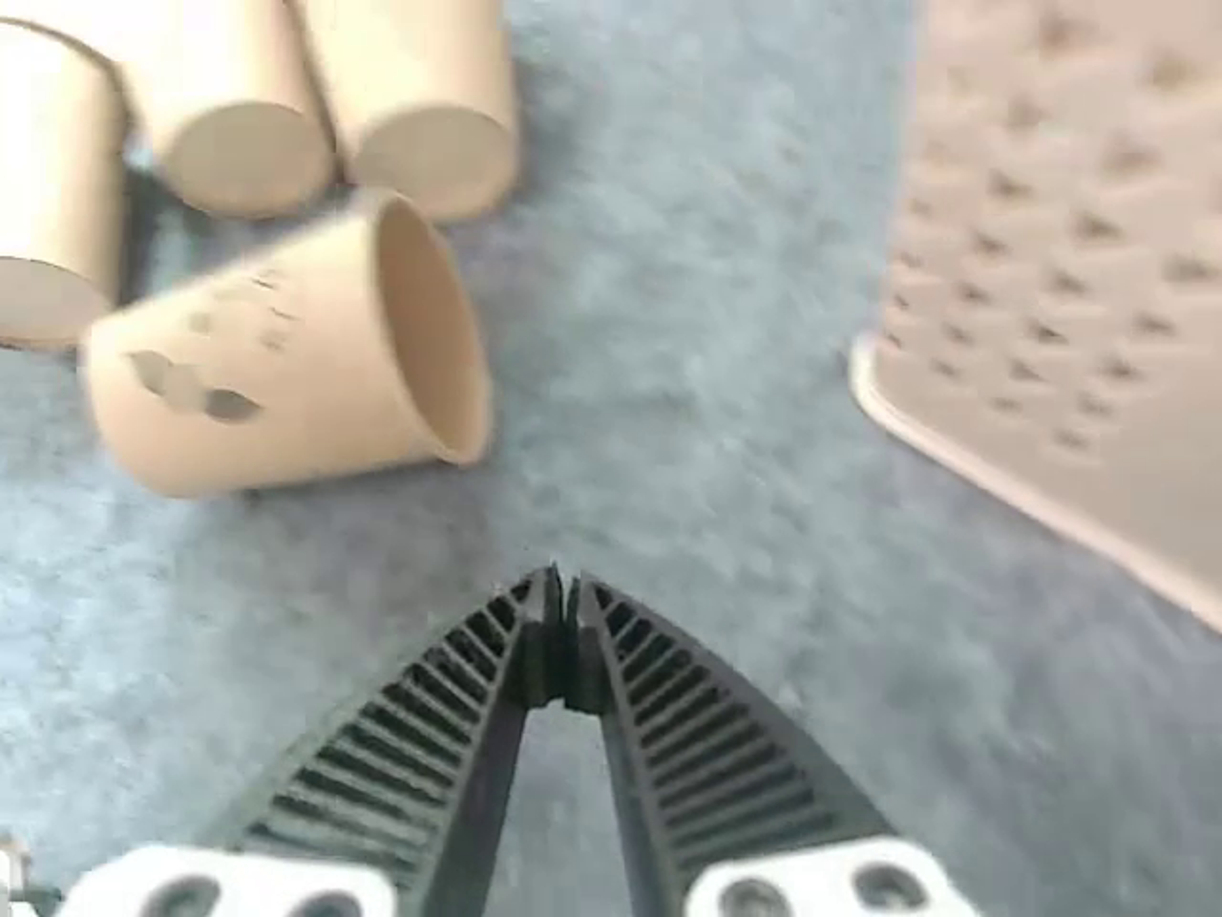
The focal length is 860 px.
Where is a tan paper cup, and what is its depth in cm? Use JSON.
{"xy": [325, 358], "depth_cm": 19.4}
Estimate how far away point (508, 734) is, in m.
0.110
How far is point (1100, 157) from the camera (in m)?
0.136
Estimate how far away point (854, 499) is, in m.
0.238
